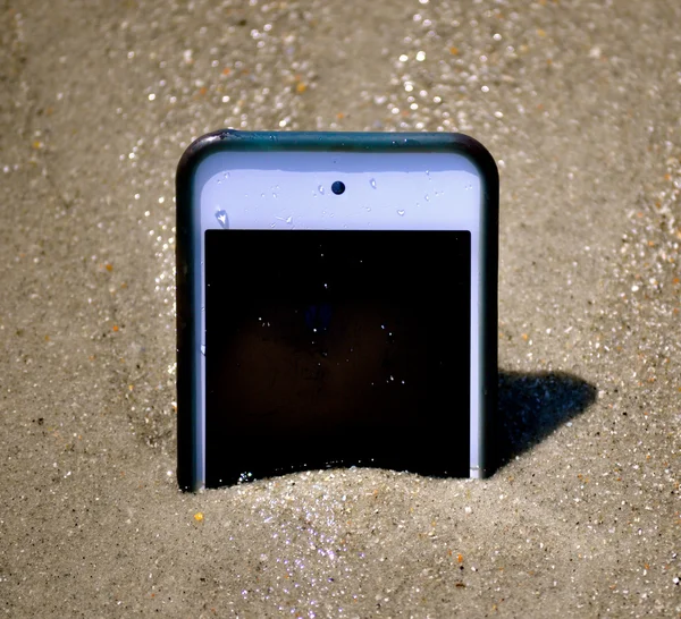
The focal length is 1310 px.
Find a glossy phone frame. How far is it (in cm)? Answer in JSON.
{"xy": [333, 143], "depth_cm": 24.6}
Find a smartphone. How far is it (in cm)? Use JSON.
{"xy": [334, 304], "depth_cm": 24.8}
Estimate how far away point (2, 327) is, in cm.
28.0
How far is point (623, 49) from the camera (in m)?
0.313
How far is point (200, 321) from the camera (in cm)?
24.7
